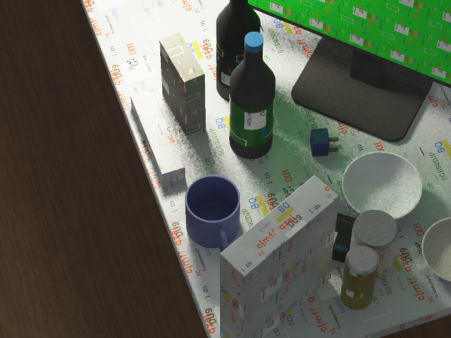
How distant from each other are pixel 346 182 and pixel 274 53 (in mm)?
315

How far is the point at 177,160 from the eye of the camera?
2681 millimetres

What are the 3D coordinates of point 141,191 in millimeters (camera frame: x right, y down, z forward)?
(-190, 51, 3559)

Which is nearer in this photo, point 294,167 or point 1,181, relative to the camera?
point 294,167

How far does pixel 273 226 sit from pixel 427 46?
478 mm

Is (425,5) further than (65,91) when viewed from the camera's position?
No

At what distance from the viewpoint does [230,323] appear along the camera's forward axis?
247.1 centimetres

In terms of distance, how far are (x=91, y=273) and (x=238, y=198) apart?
94.3 centimetres

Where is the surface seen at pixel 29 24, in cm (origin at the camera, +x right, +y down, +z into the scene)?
(-47.8, -35.1, 380.4)

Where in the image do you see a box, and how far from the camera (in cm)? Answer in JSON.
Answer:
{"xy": [277, 262], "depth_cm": 235.7}

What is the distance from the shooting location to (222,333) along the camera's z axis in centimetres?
253.4

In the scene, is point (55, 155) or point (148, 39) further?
point (55, 155)

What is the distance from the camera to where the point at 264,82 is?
2.554 metres

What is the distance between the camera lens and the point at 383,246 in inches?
98.83

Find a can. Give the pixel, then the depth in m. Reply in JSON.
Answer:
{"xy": [377, 236], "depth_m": 2.518}

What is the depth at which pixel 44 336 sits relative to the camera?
11.047 ft

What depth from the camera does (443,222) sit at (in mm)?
2631

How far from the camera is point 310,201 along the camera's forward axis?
2360mm

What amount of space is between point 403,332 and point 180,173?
0.899 m
